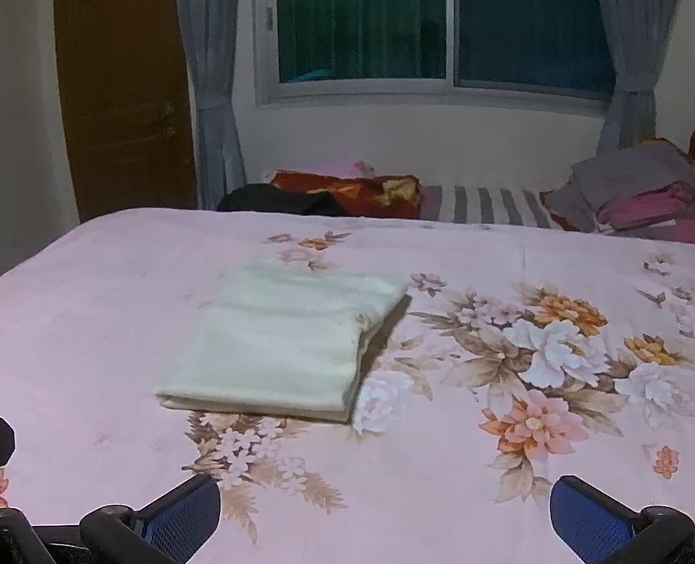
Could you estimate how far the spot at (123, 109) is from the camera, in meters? 2.318 m.
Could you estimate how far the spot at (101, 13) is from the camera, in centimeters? 211.0 cm.
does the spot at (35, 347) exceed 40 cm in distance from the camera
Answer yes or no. Yes.
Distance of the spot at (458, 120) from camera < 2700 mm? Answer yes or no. Yes.
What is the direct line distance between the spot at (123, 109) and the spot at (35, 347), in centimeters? 214.6 cm.
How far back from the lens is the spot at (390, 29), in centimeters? 210.0 cm.
